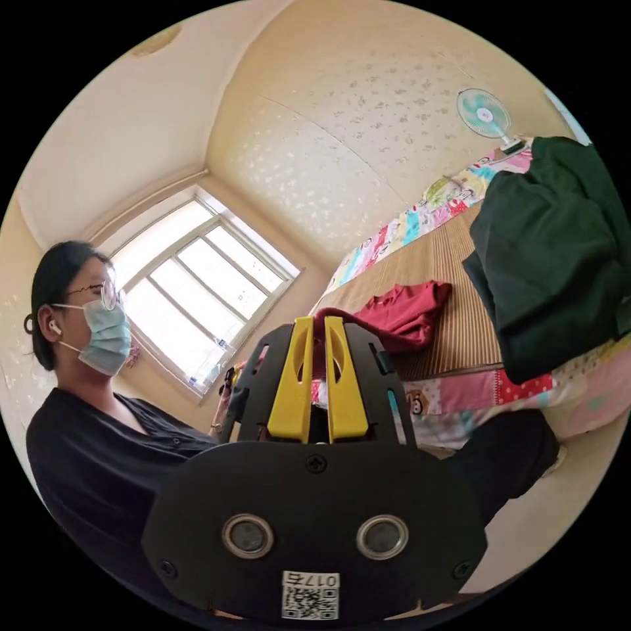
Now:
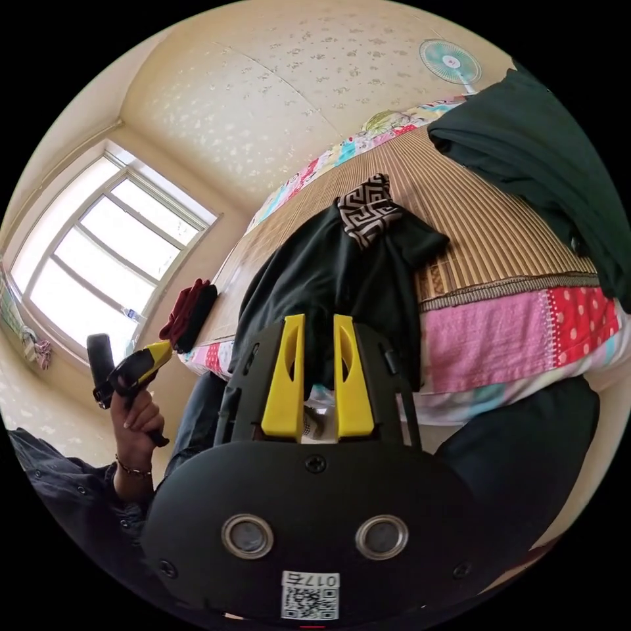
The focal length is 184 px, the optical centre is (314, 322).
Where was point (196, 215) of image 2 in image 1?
[282, 268]
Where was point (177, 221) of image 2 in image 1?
[265, 270]
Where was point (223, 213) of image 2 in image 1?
[305, 268]
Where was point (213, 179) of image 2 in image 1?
[296, 236]
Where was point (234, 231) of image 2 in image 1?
[314, 284]
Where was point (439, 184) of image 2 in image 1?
[472, 296]
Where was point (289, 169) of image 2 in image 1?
[363, 233]
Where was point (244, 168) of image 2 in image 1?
[323, 230]
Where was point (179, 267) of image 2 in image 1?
[267, 312]
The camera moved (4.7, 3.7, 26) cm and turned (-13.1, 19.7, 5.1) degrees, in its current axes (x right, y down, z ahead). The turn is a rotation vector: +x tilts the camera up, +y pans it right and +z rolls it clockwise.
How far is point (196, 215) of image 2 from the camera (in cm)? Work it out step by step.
In image 1: (282, 268)
Lens distortion: too large to triangulate
Depth ~ 156.8 cm
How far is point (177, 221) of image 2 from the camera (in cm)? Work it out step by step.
In image 1: (265, 270)
Lens distortion: too large to triangulate
Depth ~ 148.7 cm
